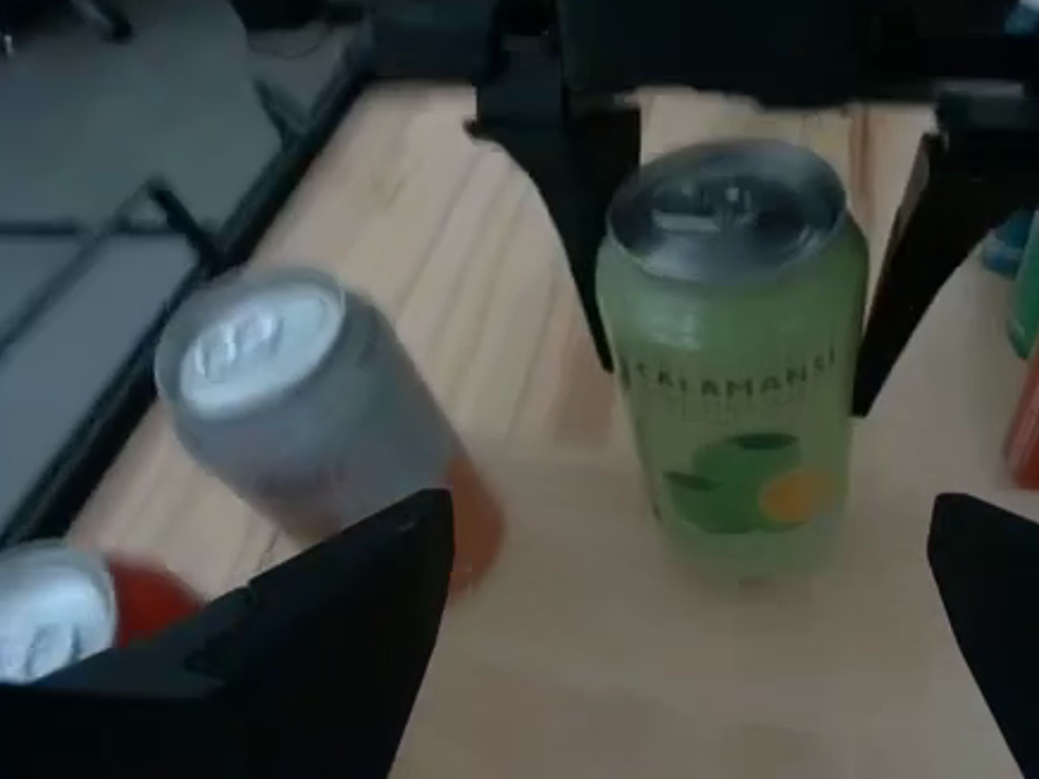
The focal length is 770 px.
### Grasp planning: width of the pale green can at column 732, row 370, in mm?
Close to 59 mm.

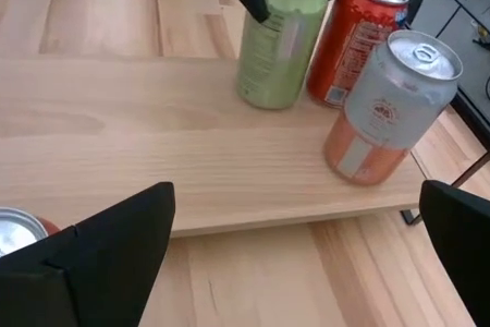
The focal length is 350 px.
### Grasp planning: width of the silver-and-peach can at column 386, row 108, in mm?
Close to 63 mm.

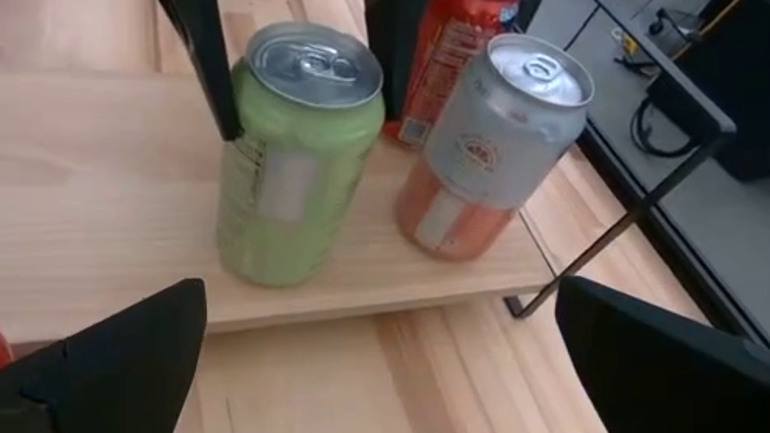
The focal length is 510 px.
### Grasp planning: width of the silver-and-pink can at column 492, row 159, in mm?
Close to 64 mm.

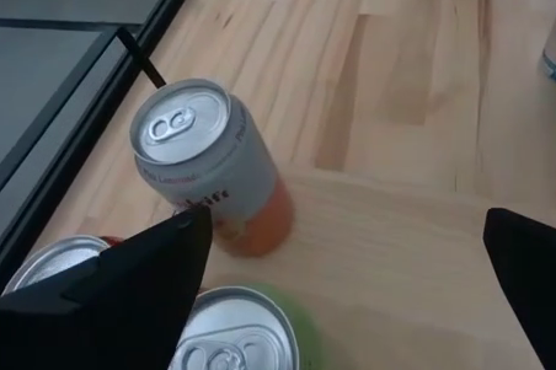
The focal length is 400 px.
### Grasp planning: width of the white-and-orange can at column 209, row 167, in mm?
Close to 58 mm.

